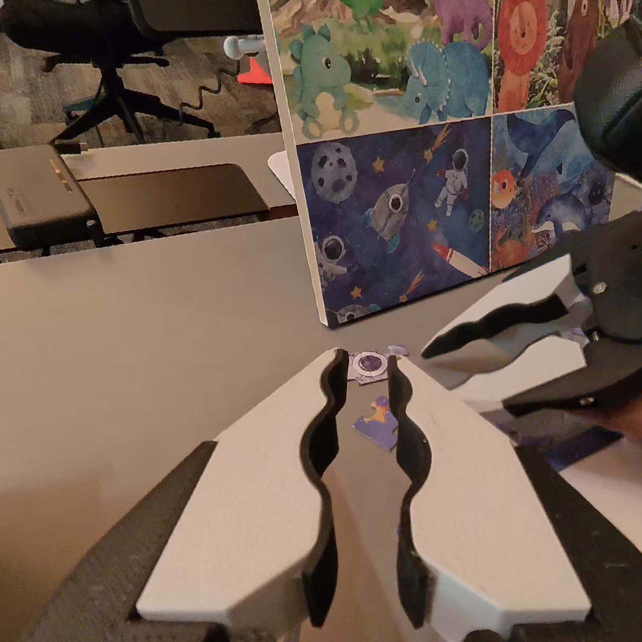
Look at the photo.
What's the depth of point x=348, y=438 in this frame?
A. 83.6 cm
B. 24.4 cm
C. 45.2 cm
B
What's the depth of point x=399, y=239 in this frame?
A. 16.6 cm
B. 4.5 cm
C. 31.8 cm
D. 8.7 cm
C
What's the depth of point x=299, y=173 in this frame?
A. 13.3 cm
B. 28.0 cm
B
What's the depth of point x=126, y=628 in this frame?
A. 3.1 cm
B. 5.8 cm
B
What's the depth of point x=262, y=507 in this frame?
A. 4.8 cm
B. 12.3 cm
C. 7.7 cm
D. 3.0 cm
C
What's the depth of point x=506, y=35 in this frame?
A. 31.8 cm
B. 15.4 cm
A
